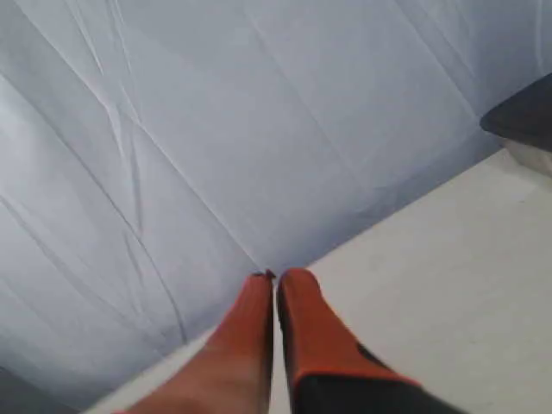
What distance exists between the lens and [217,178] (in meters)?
0.726

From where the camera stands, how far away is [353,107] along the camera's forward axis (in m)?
0.687

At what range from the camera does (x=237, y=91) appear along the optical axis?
668 millimetres

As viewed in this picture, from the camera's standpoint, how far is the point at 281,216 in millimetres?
757

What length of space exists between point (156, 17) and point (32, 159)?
1.014 ft

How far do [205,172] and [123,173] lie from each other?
0.136 m

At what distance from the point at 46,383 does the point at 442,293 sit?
833 mm

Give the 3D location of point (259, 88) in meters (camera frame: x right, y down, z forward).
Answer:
(-0.025, -0.159, 0.668)

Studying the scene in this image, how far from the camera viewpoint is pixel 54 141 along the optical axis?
2.252 feet

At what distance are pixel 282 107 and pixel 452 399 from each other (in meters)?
0.466

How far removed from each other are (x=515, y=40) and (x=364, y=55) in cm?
23.1

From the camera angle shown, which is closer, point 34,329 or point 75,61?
point 75,61

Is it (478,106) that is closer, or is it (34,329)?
(478,106)

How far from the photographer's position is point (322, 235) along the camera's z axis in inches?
30.41

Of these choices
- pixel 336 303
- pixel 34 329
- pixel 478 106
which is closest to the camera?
pixel 336 303

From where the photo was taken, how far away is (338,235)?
0.773m

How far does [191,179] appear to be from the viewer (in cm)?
72.5

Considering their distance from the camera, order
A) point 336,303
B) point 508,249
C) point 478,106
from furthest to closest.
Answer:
point 478,106 > point 336,303 > point 508,249

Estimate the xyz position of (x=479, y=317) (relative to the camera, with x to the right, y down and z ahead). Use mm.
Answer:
(198, 124, 416)

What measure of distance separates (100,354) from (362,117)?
0.689 meters

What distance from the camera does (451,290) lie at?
18.52 inches

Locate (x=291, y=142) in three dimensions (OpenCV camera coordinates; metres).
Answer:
(0.028, -0.078, 0.706)

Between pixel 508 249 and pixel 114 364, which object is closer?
pixel 508 249
